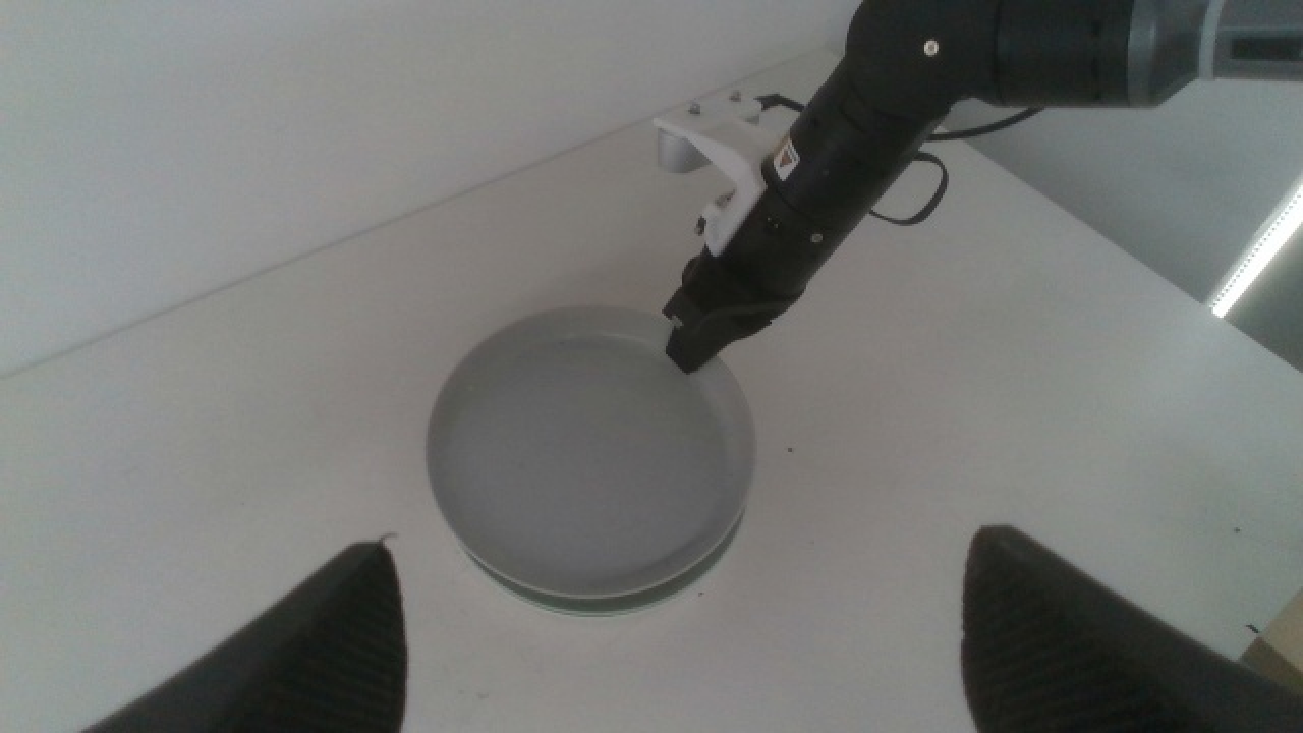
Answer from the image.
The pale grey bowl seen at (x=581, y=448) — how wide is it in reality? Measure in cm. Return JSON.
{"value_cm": 19.7}
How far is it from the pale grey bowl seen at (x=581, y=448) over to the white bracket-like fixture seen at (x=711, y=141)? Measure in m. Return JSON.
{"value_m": 0.211}
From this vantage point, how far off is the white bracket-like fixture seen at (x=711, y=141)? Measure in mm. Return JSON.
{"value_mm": 466}
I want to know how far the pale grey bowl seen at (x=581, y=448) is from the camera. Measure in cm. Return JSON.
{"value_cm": 57.5}
